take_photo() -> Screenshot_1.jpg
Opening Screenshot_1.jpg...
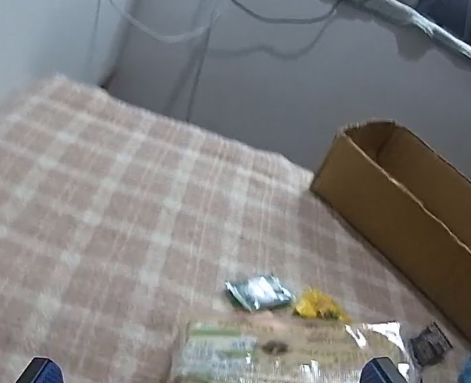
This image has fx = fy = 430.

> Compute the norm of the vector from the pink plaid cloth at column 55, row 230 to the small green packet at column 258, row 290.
roughly 13.5 centimetres
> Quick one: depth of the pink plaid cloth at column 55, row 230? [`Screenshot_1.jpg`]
roughly 24.5 centimetres
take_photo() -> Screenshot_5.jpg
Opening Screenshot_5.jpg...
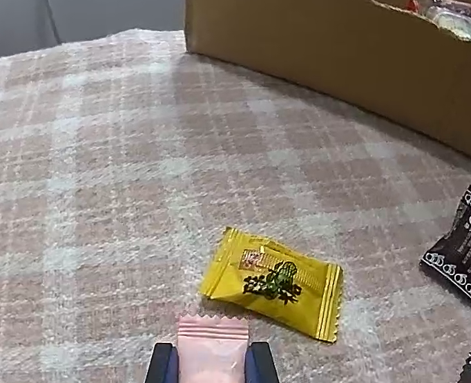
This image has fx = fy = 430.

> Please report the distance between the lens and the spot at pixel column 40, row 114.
roughly 19.8 centimetres
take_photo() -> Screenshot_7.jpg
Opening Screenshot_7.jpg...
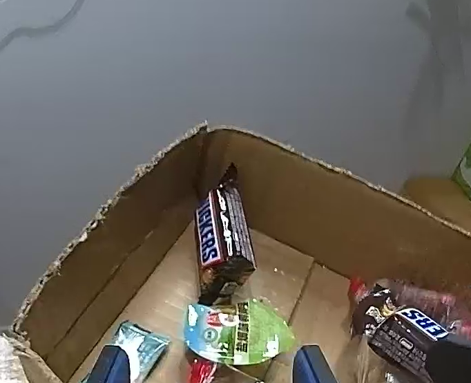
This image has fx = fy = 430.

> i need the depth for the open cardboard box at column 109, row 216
roughly 17.6 centimetres
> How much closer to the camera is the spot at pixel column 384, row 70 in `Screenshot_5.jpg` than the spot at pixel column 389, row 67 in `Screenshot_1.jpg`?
56.4 centimetres
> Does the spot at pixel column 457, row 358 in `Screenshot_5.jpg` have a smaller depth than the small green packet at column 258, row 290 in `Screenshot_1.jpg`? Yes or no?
yes
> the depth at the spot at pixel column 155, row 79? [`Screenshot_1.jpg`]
roughly 80.5 centimetres
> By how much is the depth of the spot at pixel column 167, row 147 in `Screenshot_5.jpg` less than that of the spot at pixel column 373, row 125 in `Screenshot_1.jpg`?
26.3 centimetres
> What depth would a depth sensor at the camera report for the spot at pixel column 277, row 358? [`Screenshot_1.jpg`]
roughly 17.6 centimetres
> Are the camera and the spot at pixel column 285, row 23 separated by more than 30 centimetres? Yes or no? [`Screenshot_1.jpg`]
yes
